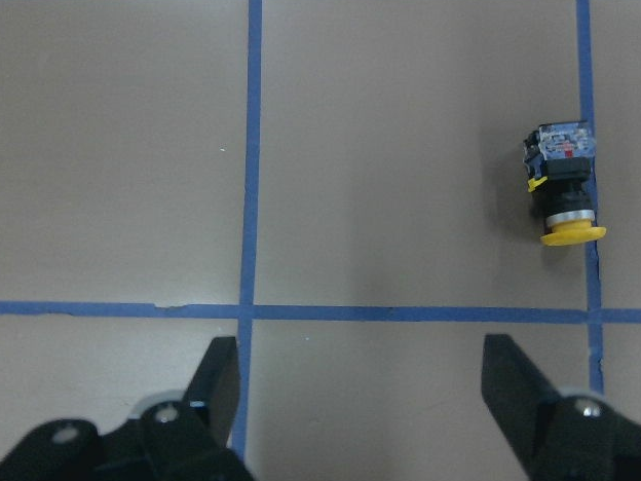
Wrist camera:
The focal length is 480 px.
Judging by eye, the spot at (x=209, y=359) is 13.5cm from the camera.
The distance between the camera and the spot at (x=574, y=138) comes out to 31.3cm.
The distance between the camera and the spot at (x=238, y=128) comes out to 34.9cm.
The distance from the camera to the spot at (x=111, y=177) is 34.7cm.
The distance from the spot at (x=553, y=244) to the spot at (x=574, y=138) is 7.1cm.
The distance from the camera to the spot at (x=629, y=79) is 34.9cm.
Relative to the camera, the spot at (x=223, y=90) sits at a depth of 35.3cm.
